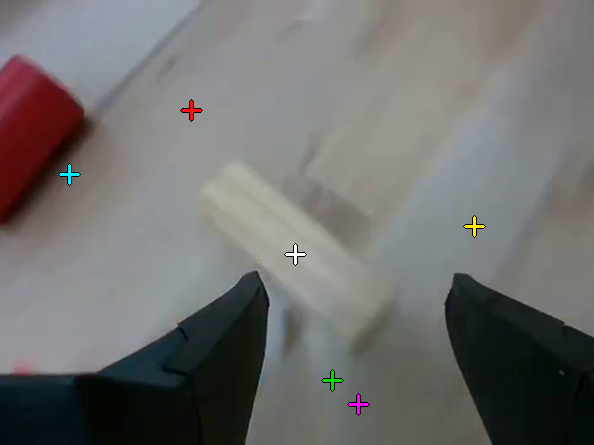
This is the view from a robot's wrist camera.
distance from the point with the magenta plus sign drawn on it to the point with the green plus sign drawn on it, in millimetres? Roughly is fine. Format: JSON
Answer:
{"result_mm": 11}
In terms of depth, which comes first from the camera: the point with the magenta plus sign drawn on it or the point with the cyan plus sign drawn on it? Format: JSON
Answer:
{"result": "point with the magenta plus sign drawn on it"}
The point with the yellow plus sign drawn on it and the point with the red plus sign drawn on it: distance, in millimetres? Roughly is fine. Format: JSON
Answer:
{"result_mm": 119}
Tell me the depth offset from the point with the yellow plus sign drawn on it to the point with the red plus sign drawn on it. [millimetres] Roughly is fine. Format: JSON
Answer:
{"result_mm": 26}
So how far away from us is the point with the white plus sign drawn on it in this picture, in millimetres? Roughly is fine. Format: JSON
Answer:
{"result_mm": 141}
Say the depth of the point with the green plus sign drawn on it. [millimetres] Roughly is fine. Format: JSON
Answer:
{"result_mm": 127}
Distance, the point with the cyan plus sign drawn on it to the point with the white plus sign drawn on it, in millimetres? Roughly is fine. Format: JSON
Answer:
{"result_mm": 94}
